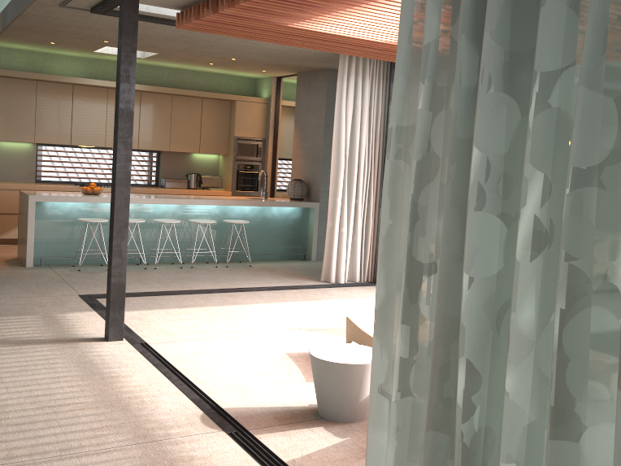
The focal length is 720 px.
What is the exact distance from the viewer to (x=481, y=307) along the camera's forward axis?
1824 millimetres

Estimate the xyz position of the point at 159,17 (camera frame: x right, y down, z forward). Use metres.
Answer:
(-1.58, -2.27, 7.56)

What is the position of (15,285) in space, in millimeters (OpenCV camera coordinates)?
(-3181, 564, 7972)

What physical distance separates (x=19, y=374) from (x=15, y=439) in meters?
1.15

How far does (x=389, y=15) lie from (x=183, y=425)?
136 inches

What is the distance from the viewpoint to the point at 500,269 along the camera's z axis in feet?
5.96

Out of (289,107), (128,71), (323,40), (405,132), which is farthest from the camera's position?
(289,107)

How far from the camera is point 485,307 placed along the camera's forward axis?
1.82m

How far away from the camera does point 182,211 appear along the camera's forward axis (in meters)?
10.2

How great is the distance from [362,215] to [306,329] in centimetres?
289

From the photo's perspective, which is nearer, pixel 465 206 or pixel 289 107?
pixel 465 206

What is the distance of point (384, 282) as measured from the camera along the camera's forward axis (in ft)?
7.27

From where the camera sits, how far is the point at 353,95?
9.06m

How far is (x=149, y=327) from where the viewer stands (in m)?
6.56

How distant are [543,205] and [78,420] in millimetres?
3377

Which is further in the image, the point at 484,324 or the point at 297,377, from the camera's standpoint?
the point at 297,377

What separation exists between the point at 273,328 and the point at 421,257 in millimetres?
4747

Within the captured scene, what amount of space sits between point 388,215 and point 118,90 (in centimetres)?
412

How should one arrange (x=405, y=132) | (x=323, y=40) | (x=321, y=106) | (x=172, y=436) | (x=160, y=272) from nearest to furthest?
(x=405, y=132) < (x=172, y=436) < (x=323, y=40) < (x=160, y=272) < (x=321, y=106)

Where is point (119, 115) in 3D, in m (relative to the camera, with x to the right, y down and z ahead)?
(-1.51, -0.94, 5.75)

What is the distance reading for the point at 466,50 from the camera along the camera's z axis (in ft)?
6.17

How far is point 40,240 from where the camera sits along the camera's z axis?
9.34 meters
